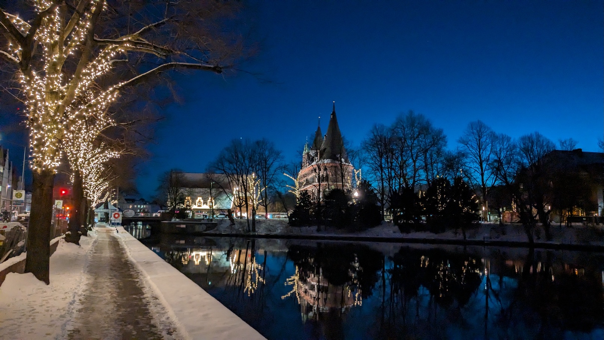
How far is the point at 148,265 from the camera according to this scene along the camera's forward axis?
15117 mm

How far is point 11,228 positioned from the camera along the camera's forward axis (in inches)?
520

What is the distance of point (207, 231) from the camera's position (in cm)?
5362

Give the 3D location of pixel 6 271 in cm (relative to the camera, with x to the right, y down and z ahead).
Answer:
(-680, 234, 917)

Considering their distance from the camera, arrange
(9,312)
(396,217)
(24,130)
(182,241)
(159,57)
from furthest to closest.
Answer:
(396,217)
(182,241)
(24,130)
(159,57)
(9,312)

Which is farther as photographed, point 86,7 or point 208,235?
point 208,235

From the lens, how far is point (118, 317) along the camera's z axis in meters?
7.77

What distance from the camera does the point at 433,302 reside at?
1204cm

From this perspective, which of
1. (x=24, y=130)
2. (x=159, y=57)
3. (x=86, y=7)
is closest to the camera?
(x=86, y=7)

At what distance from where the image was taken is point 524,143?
4909cm

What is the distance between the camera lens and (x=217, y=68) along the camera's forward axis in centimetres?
1221

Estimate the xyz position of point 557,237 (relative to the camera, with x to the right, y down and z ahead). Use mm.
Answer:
(24091, 6323, 37594)

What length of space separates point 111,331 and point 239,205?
2037 inches

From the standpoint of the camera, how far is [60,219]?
27.1 metres

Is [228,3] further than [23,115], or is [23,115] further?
[23,115]

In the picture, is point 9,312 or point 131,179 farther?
point 131,179

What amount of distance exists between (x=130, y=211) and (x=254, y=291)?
3574cm

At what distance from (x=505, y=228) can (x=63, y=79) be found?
134 ft

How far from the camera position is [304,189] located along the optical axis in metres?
73.1

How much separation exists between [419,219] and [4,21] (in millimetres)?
43119

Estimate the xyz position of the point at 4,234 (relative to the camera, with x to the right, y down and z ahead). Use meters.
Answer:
(-9.24, 2.00, 12.38)

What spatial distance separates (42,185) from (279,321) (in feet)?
22.9

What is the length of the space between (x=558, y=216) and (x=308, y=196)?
35476 millimetres
